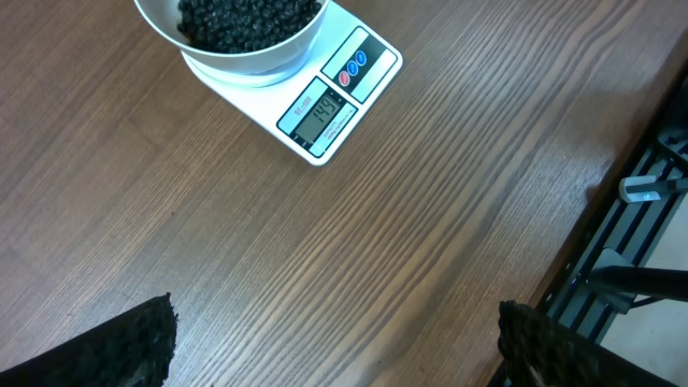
For the TCP to aim directly at the round white bowl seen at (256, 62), the required in-plane correction is 71mm left and 44mm up.
